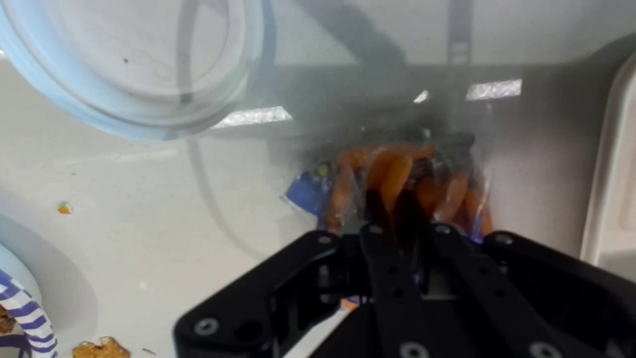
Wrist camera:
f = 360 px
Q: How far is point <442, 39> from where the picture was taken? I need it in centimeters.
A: 13.9 cm.
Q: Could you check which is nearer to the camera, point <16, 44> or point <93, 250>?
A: Point <16, 44>.
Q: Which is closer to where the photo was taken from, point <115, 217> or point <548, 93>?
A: Point <548, 93>.
